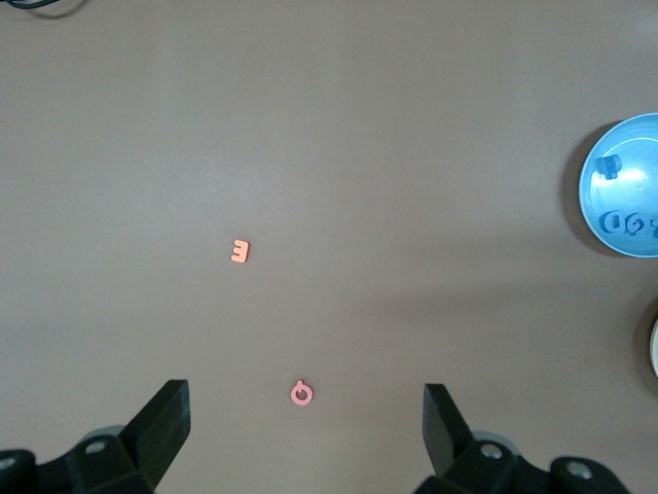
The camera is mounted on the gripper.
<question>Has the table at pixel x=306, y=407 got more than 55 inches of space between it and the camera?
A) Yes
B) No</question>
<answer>B</answer>
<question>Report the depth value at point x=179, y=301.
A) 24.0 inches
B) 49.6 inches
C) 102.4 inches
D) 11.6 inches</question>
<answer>A</answer>
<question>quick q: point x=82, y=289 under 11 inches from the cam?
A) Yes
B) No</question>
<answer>B</answer>
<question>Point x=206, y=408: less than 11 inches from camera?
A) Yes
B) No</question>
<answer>B</answer>
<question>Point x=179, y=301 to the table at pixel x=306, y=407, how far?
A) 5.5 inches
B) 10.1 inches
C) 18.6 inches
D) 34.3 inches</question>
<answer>B</answer>
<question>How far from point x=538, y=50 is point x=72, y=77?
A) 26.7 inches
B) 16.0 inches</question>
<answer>A</answer>
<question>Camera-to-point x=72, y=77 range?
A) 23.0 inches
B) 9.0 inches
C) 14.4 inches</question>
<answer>A</answer>
